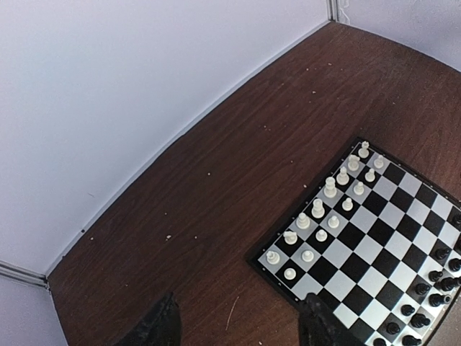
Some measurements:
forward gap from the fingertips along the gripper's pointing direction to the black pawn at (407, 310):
3.2 inches
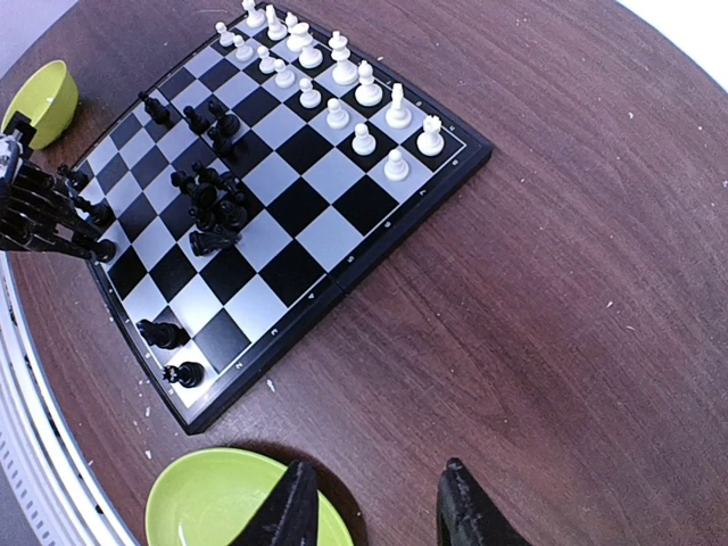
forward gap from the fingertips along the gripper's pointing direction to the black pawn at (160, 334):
4.9 inches
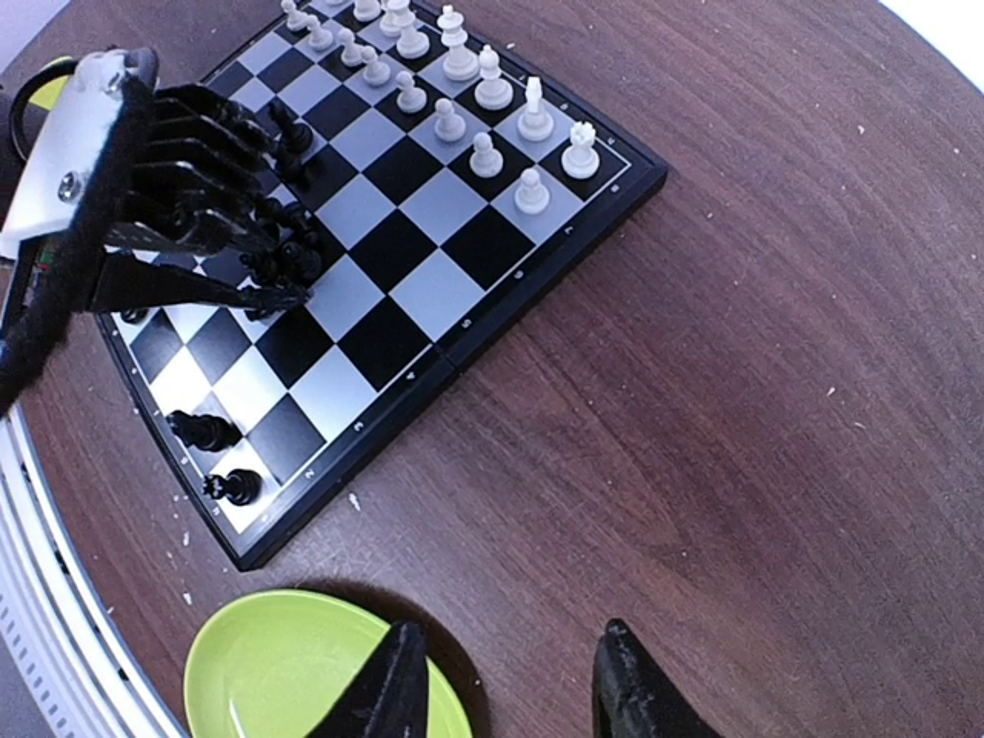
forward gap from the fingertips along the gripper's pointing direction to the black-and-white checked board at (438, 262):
6.7 inches
